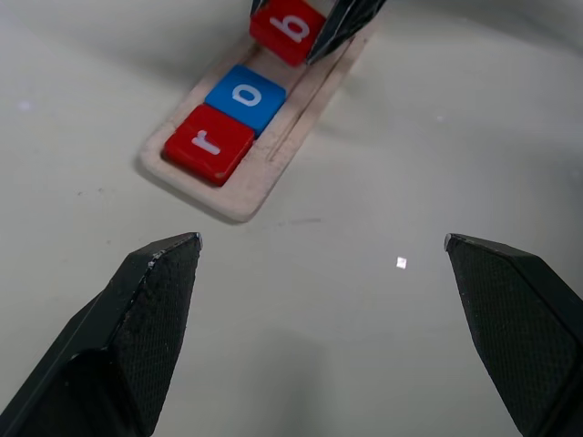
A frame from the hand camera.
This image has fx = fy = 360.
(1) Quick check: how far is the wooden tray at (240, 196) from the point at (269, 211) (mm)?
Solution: approximately 14 millimeters
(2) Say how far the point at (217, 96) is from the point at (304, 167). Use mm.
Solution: approximately 53 millimeters
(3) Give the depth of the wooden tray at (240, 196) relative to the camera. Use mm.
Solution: approximately 154 millimeters
